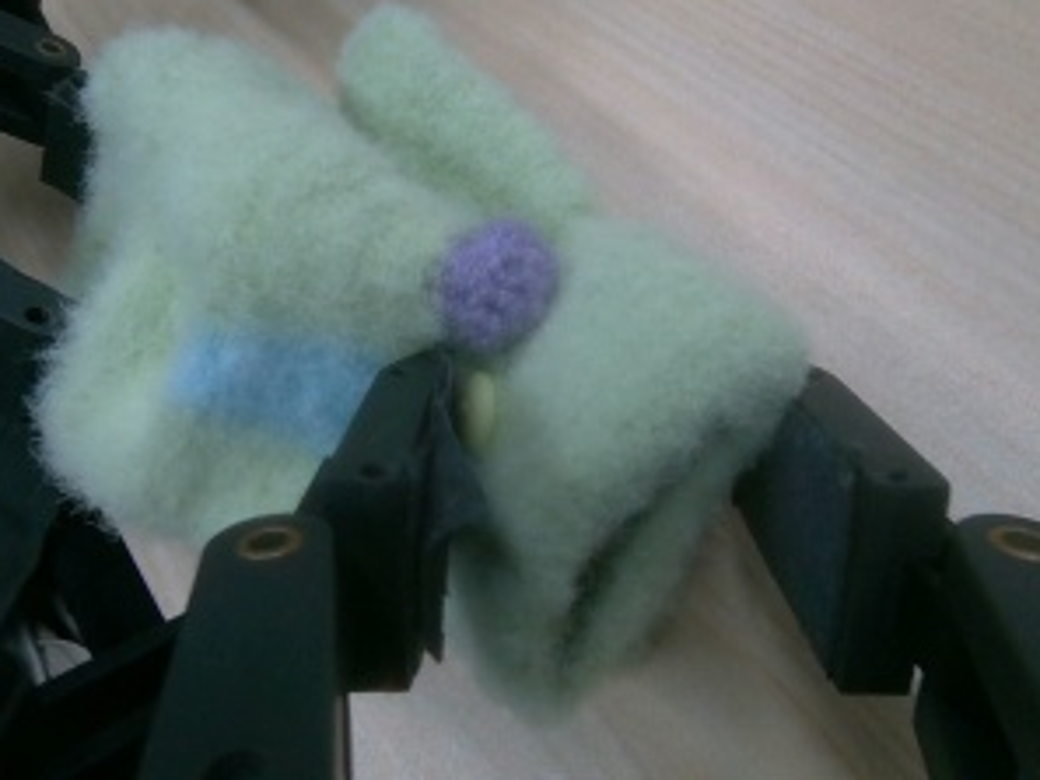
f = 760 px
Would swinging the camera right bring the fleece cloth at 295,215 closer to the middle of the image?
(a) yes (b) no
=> b
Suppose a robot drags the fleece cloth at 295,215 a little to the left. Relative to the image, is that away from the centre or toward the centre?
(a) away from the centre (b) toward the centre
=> a
